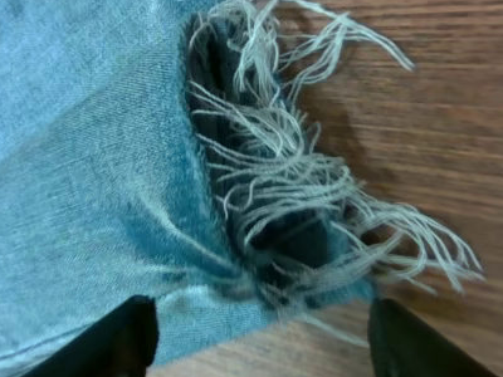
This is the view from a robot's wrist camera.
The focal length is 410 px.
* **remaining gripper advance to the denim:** 0.047 m
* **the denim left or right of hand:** left
